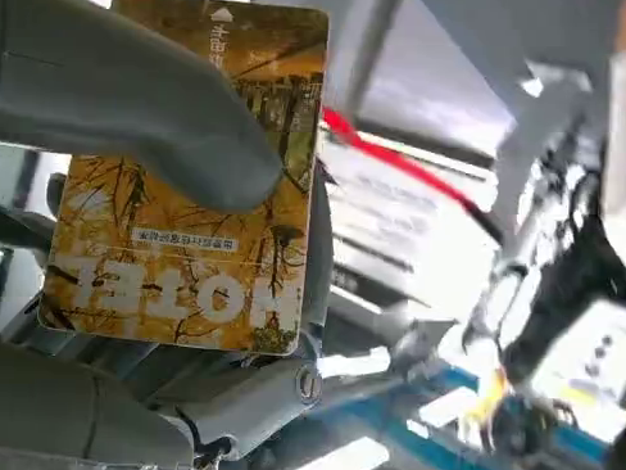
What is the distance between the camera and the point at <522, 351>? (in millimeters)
1881 mm
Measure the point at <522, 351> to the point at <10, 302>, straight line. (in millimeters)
2753 mm
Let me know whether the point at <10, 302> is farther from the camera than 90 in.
yes
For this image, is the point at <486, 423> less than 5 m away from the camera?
yes
